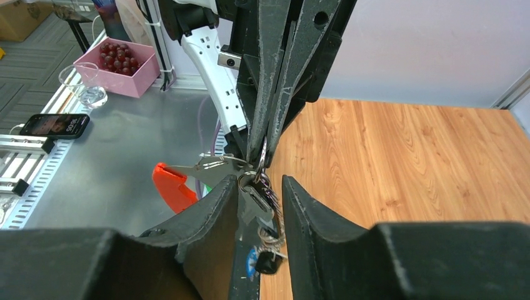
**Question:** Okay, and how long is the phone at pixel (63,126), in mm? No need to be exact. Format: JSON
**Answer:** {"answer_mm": 146}

